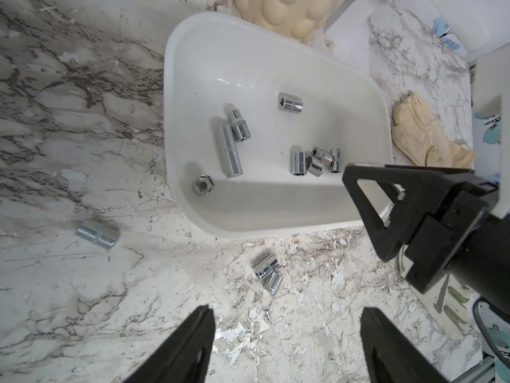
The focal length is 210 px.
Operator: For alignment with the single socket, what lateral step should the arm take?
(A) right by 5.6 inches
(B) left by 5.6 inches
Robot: B
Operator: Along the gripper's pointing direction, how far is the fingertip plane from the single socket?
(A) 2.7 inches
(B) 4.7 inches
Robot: A
